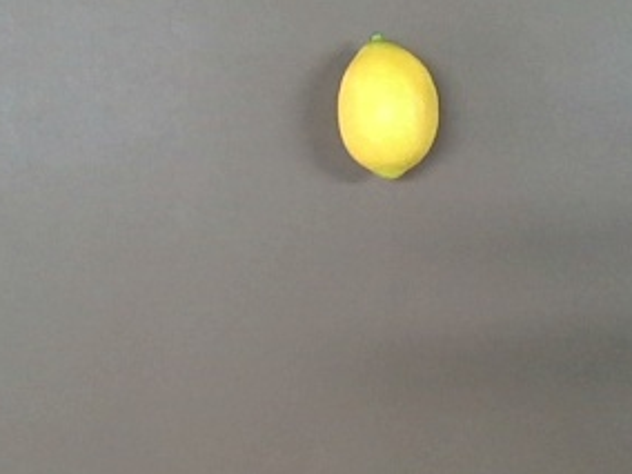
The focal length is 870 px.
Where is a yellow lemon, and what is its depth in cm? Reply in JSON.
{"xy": [388, 107], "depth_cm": 55.2}
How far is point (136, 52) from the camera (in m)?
0.59
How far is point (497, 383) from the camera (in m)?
0.61
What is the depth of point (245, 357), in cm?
61.4
